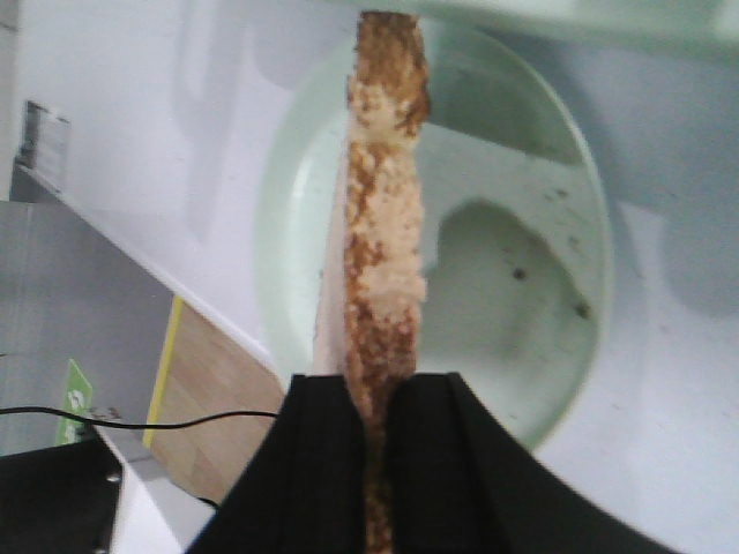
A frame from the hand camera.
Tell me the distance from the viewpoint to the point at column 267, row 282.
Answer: Approximately 281 millimetres.
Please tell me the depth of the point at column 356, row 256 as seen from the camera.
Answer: Depth: 93 millimetres.
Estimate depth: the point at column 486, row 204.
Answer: It's 200 millimetres away.
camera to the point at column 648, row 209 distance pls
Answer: 170 millimetres.
